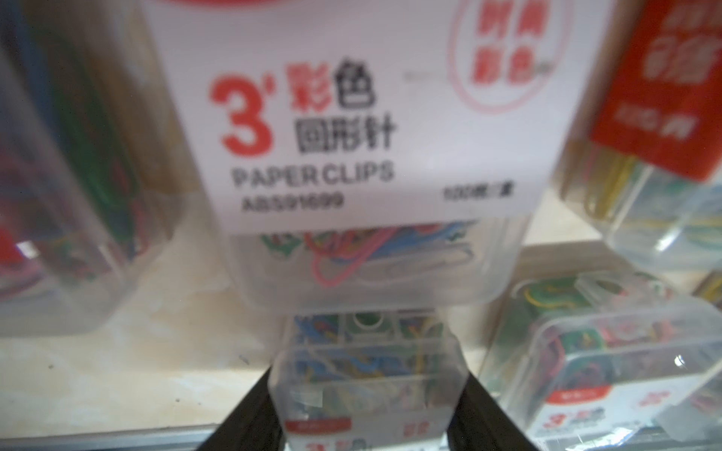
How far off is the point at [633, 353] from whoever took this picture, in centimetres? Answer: In this image, the depth of the point at [633, 353] is roughly 7.1cm.
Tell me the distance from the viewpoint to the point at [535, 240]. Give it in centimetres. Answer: The z-distance from the camera to the point at [535, 240] is 7.6cm.
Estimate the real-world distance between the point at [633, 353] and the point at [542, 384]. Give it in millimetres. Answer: The real-world distance between the point at [633, 353] and the point at [542, 384] is approximately 26mm.
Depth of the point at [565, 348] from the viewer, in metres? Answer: From the viewpoint of this photo, the point at [565, 348] is 0.068m away.
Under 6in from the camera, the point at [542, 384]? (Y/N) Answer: Y
